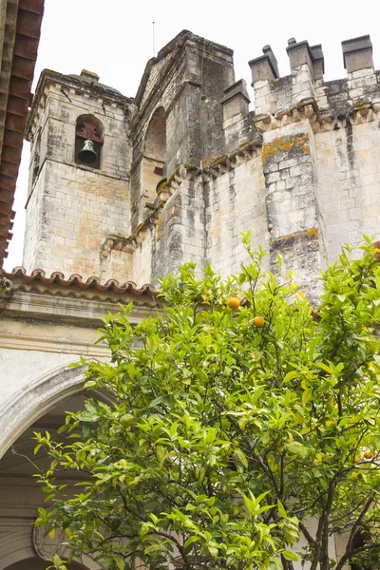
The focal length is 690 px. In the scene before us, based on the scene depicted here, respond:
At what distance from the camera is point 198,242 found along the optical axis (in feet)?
37.6

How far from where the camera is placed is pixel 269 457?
13.9 feet

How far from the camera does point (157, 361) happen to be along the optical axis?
4.45 meters

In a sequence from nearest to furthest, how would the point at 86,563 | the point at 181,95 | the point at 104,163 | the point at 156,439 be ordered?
the point at 156,439 → the point at 86,563 → the point at 181,95 → the point at 104,163

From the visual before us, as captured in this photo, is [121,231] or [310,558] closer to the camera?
[310,558]

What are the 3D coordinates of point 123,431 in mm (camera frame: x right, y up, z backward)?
(-415, -923, -4359)

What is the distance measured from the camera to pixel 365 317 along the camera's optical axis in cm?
417

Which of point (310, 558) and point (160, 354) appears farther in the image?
point (310, 558)

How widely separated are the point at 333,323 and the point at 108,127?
1240 cm

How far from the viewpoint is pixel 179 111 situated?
12.8 metres

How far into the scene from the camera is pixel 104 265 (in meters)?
14.1

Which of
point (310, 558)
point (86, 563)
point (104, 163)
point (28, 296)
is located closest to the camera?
point (310, 558)

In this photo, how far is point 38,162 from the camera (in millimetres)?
15547

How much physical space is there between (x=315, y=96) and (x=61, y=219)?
582 centimetres

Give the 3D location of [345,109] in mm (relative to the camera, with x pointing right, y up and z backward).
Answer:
(2437, 2749, -10875)

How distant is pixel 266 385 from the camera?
4.34 metres

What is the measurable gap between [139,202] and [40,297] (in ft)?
25.4

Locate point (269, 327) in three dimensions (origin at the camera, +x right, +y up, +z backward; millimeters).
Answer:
(540, -288, -4719)

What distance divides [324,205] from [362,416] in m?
6.95

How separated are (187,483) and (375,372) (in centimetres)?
132

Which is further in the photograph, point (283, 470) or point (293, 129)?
point (293, 129)

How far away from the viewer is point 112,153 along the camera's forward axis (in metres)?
15.5

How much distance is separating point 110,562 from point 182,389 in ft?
3.75
